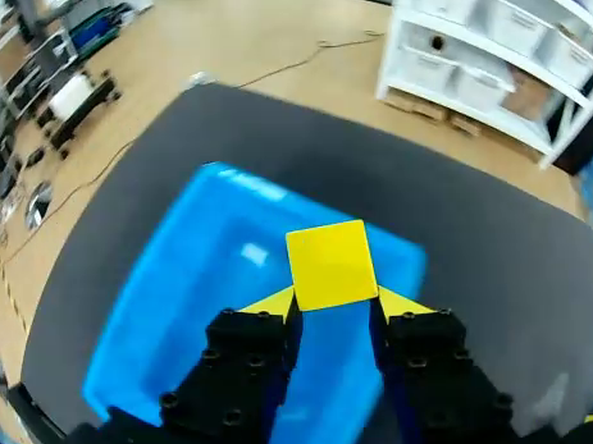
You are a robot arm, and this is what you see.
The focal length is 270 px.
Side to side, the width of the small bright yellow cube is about 33 millimeters.
